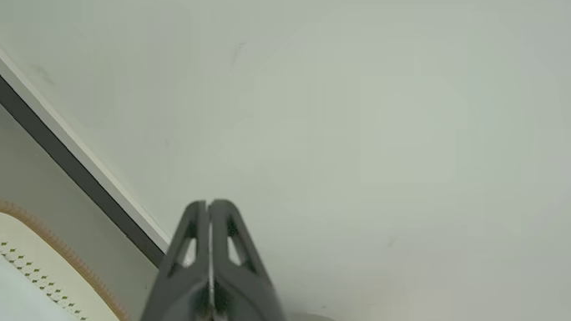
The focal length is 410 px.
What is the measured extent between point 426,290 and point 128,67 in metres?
0.692

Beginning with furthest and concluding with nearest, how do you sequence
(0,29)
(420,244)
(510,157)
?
(420,244) > (510,157) > (0,29)

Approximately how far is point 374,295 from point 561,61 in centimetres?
51.1

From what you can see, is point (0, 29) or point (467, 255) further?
point (467, 255)

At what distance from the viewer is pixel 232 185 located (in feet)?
2.307

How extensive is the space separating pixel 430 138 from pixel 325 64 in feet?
0.653

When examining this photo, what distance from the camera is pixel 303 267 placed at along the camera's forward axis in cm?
81.6

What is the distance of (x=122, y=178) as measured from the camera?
27.26 inches

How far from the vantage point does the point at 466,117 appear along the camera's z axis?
2.098 ft

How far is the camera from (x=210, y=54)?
0.575 metres

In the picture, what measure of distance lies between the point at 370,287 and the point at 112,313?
21.11 inches

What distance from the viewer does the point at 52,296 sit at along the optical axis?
45.9cm

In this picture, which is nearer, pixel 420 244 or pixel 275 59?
pixel 275 59

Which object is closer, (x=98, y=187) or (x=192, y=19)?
(x=192, y=19)

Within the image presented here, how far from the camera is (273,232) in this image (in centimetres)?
76.4

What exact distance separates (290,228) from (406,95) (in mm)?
302

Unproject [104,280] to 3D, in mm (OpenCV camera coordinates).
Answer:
(-314, 213, 665)

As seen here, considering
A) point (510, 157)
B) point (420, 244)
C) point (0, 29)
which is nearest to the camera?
point (0, 29)

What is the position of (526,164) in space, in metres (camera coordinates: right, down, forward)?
(0.355, 0.008, 0.683)

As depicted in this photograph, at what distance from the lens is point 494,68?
0.599 meters

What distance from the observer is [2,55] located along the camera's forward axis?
555 mm

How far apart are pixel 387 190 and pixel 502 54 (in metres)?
0.249

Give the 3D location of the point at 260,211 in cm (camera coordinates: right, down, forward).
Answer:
(-4.5, 9.1, 73.7)
